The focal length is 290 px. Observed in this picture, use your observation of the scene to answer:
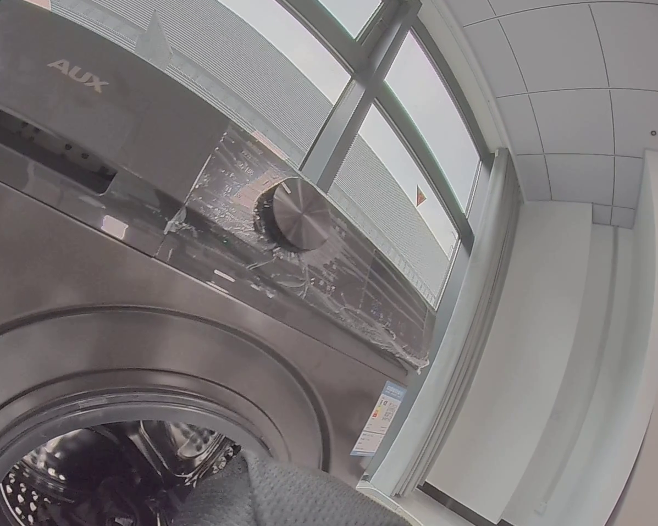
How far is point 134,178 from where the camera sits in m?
0.147

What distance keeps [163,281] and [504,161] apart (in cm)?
286.9

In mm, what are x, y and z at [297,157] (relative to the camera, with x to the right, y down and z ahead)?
(-123, -453, 1212)

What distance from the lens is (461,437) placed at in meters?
1.968

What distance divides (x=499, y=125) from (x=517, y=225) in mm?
986

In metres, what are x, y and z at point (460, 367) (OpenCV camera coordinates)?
(0.947, 0.694, 1.865)

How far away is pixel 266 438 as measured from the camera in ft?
0.771

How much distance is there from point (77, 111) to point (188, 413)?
224mm

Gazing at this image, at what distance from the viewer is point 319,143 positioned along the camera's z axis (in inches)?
47.83

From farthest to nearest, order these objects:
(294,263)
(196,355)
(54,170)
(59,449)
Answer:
(59,449) → (294,263) → (196,355) → (54,170)

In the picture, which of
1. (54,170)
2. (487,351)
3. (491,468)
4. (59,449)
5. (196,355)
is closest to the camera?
(54,170)

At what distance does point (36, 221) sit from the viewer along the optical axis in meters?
0.115

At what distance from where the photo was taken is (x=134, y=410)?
0.154m

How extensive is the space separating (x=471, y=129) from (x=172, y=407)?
2.724 metres

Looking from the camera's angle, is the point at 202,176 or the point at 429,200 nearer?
the point at 202,176

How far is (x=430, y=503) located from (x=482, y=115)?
3.061 metres

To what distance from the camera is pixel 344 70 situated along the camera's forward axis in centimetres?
134.9

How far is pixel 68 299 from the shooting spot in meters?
0.129

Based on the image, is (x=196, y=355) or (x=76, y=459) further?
(x=76, y=459)

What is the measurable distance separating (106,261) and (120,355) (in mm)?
67

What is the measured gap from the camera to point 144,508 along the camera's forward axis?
27.3 cm

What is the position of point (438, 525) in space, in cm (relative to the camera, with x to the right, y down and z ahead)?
(81.3, 162.7, 133.6)

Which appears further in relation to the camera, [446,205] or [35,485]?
[446,205]
